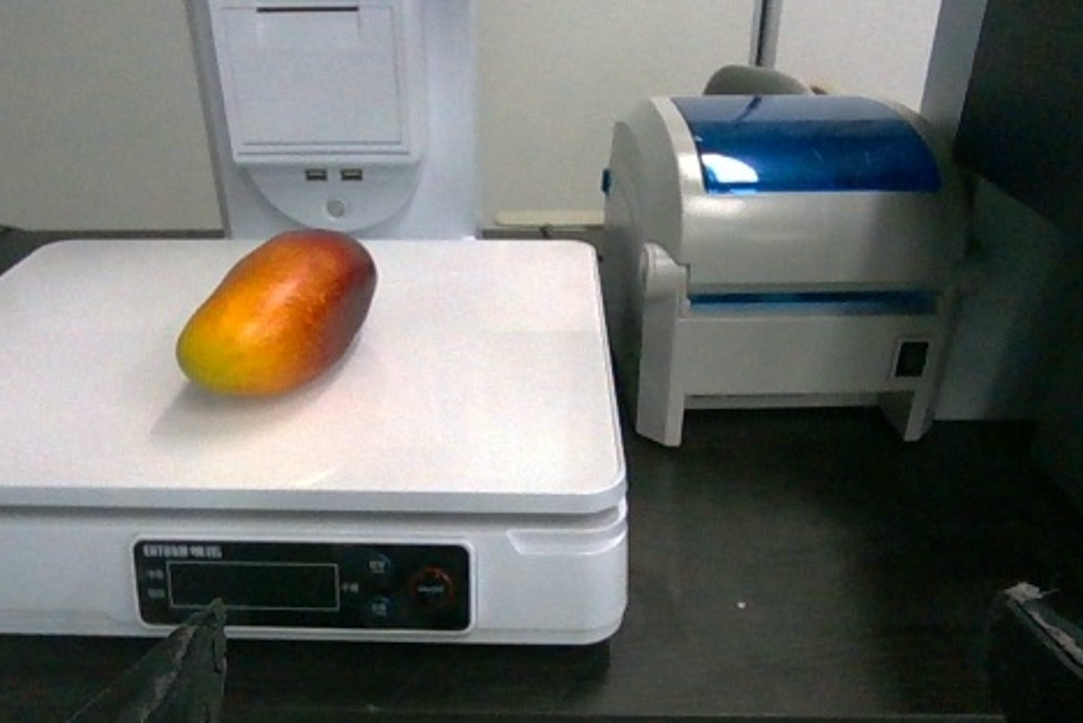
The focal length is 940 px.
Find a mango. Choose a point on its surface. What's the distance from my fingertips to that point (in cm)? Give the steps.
Where the fingertips would meet: at (590, 641), depth ≈ 10.1 cm
Mango: at (278, 310), depth ≈ 38.9 cm
Ahead = object depth - fingertip depth = 38.9 - 10.1 = 28.8 cm
Right of the fingertips ≈ -10.4 cm
Down from the fingertips ≈ -7.2 cm
Distance = √(ahead² + right² + down²) = √(28.8² + (-10.4)² + (-7.2)²) = 31.5 cm
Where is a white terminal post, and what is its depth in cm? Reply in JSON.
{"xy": [310, 49], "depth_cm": 57.0}
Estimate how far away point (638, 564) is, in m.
0.452
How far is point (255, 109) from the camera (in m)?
0.589
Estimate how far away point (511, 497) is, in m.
0.351
